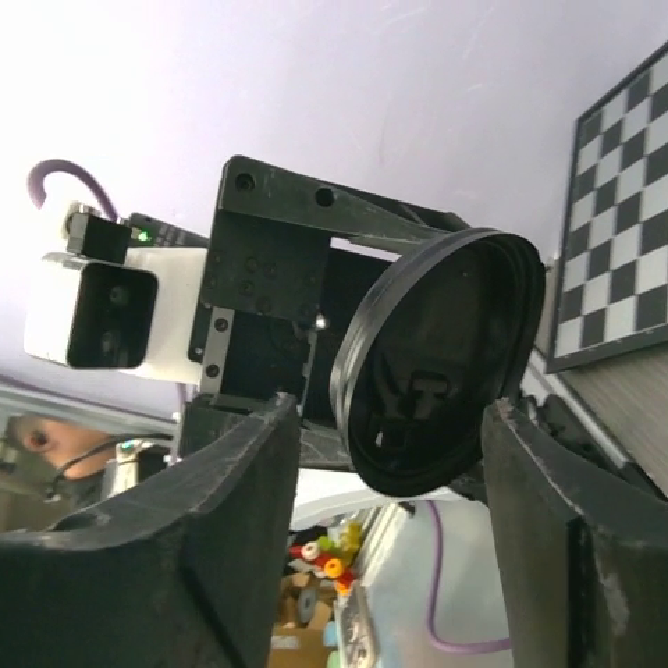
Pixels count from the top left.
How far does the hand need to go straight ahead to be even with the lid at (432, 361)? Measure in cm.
Looks like 3.3 centimetres.
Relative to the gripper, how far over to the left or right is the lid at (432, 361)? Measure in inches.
0.5 inches to the right or so.
